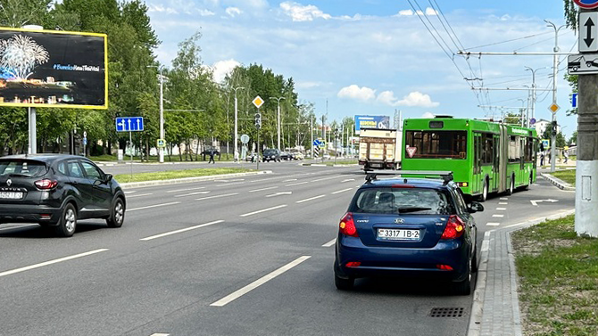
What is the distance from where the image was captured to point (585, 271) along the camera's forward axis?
419 inches

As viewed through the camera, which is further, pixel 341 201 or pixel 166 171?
pixel 166 171

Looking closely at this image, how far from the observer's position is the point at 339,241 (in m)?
9.69

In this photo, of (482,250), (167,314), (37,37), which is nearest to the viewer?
(167,314)

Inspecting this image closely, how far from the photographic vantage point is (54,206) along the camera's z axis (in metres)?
14.9

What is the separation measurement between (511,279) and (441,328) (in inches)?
108

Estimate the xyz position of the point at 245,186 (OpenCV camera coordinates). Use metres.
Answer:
(-2.44, 0.85, 37.32)

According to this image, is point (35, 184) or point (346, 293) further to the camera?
point (35, 184)

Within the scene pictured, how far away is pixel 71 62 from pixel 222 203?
43.1 feet

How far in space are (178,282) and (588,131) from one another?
7.65 m

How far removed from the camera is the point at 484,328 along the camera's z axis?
24.8 feet

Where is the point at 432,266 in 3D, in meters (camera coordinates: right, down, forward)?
(1.47, 1.09, 9.38)

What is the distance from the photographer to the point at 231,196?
96.1 feet

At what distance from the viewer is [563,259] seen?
38.5 feet

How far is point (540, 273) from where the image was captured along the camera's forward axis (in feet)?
35.2

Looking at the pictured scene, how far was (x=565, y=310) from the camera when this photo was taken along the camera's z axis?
8.41 meters

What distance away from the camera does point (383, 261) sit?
9.47 m

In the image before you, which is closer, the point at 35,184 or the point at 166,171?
the point at 35,184

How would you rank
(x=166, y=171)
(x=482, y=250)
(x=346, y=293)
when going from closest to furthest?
(x=346, y=293), (x=482, y=250), (x=166, y=171)

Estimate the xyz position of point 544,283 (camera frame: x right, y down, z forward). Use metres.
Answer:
(2.86, 1.35, 9.99)

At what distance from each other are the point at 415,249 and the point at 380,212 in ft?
1.97

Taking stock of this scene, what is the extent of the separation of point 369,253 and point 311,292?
2.85ft

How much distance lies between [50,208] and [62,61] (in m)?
20.9
